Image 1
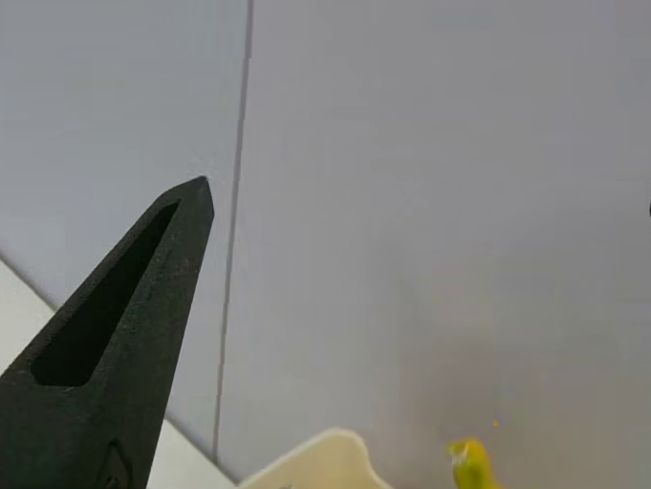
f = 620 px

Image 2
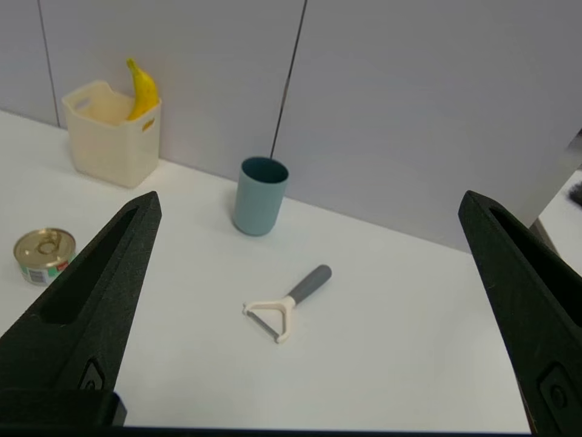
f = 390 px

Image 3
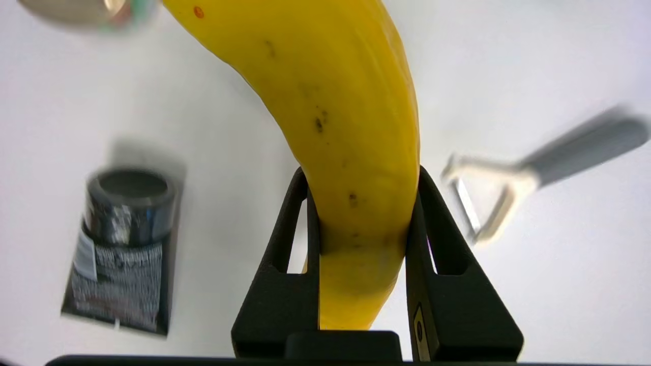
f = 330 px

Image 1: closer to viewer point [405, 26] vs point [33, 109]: point [405, 26]
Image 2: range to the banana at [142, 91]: 59.3 centimetres
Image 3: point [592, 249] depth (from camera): 27.6 centimetres
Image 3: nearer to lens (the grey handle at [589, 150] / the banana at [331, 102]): the banana
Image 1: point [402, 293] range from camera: 26.6 centimetres
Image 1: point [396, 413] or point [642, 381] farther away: point [396, 413]
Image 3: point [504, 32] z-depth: 23.0 centimetres
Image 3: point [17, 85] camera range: 21.1 centimetres
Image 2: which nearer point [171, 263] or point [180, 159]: point [171, 263]
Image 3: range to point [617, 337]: 29.9 centimetres
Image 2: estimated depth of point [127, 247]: 9.1 centimetres
